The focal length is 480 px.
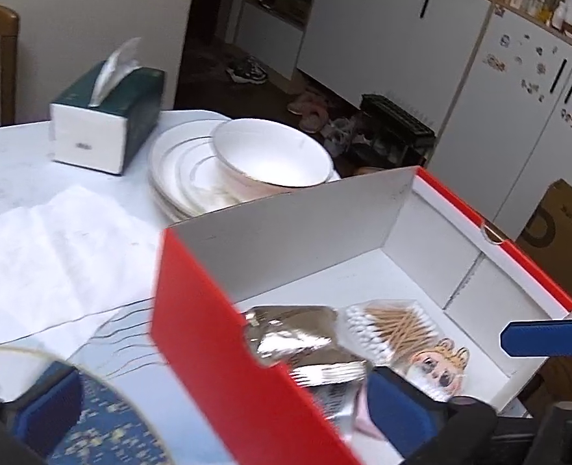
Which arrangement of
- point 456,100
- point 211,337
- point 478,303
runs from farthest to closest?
1. point 456,100
2. point 478,303
3. point 211,337

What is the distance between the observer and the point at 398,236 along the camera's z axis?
0.505 metres

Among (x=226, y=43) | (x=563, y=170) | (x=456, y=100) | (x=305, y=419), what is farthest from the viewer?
(x=226, y=43)

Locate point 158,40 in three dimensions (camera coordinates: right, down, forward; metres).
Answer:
(-0.344, -0.541, 1.254)

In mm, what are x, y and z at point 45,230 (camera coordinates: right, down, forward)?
(-215, -4, 401)

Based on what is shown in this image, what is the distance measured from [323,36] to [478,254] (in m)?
2.302

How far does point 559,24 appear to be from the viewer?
66.54 inches

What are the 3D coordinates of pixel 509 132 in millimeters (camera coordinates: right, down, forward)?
(914, -406, 1803)

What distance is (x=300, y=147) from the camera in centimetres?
48.7

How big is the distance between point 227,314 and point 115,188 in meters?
0.282

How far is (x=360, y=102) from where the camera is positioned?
2.386 metres

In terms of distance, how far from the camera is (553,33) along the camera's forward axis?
1.557 meters

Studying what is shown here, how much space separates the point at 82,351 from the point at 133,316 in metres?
0.053

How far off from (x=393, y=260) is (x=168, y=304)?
0.282 metres

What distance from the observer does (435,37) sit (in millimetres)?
1965

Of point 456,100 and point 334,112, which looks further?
point 334,112

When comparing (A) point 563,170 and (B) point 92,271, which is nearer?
(B) point 92,271

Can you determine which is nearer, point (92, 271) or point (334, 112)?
point (92, 271)

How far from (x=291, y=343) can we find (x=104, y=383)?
135 mm

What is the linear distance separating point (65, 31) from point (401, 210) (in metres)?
1.001

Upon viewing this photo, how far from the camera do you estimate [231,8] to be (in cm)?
295.6

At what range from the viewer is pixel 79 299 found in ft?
1.176

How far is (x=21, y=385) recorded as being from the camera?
288mm
